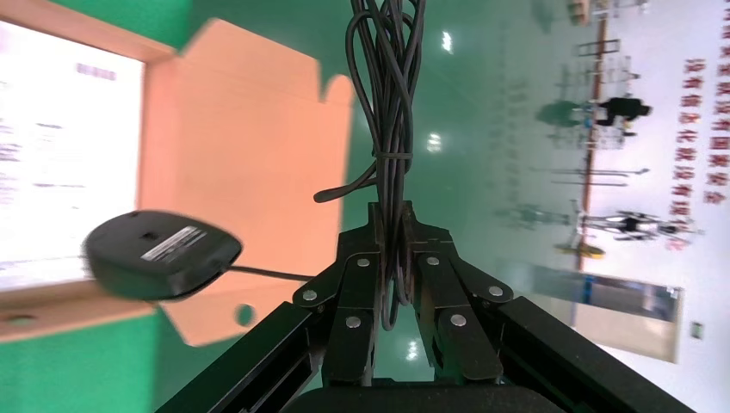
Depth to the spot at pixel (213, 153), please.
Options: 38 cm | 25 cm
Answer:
38 cm
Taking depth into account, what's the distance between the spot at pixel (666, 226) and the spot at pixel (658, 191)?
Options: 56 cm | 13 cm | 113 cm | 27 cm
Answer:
27 cm
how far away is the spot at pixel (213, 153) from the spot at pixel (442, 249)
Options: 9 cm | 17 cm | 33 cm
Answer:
33 cm
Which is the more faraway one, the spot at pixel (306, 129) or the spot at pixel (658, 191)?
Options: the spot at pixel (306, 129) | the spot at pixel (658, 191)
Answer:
the spot at pixel (658, 191)
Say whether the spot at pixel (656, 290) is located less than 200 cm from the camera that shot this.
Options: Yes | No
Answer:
No
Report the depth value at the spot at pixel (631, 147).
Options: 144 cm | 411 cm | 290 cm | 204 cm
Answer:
290 cm
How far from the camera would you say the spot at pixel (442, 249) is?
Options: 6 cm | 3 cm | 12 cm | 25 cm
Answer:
12 cm
